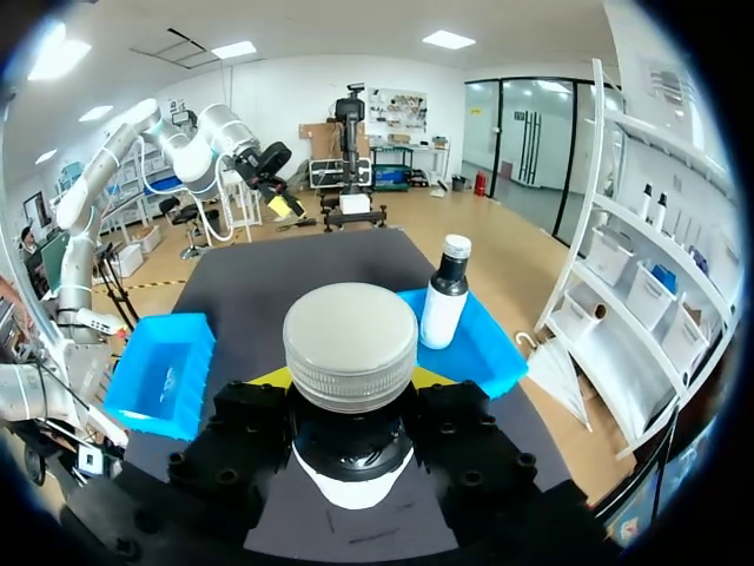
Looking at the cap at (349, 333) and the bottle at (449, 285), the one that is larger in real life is the bottle.
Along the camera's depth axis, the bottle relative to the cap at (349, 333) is farther.
